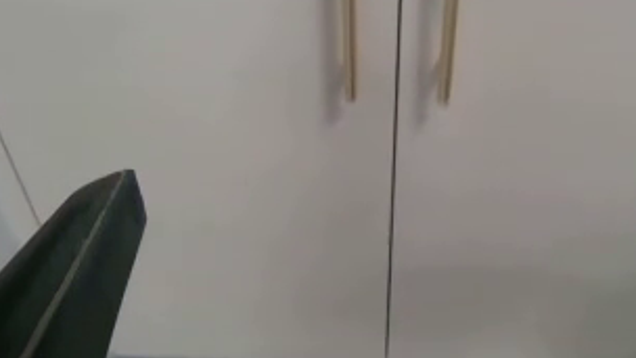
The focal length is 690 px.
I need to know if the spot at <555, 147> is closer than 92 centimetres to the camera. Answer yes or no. Yes.
